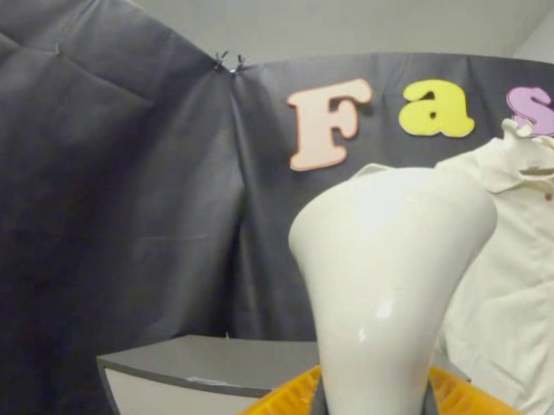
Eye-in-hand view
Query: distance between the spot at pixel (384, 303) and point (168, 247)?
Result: around 66.0 cm
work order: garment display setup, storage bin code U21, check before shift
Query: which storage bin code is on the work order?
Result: U21
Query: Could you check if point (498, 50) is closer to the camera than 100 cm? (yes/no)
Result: no
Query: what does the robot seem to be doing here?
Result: it seems to be holding a smooth white tool up near a hanging piece of clothing.
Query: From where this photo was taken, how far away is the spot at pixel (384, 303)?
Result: around 10.3 cm
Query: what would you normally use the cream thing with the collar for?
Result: wearing as a shirt
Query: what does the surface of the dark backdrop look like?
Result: creased and wrinkled
